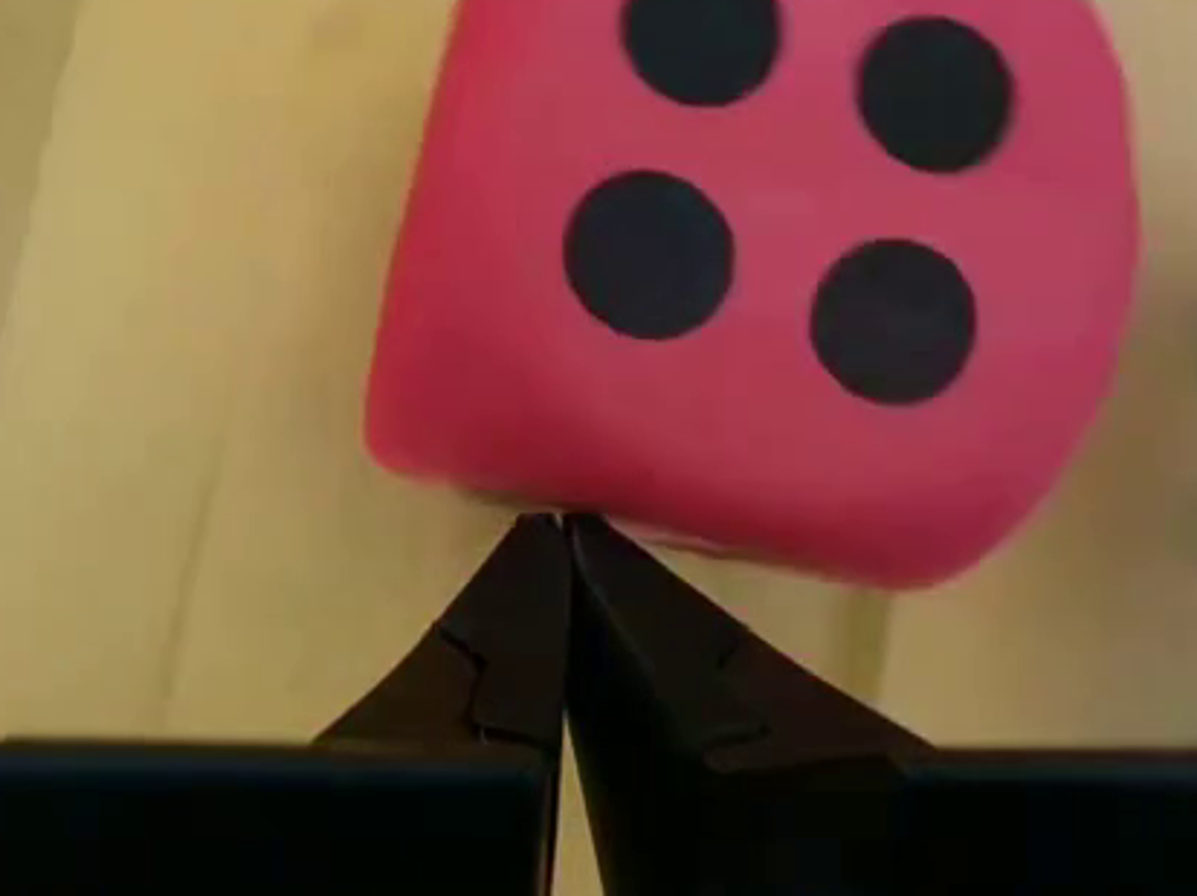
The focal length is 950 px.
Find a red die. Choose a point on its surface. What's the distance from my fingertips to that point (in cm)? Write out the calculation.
Where the fingertips would meet: at (565, 547), depth ~ 10.9 cm
Red die: at (763, 285), depth ~ 9.7 cm
Ahead = object depth - fingertip depth = 9.7 - 10.9 = -1.2 cm
Right of the fingertips ~ 1.9 cm
Down from the fingertips ~ -2.9 cm
Distance = sqrt(ahead**2 + right**2 + down**2) = sqrt((-1.2)**2 + 1.9**2 + (-2.9)**2) = 3.7 cm
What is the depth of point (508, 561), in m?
0.091
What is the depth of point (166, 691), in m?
0.166
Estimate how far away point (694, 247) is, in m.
0.097
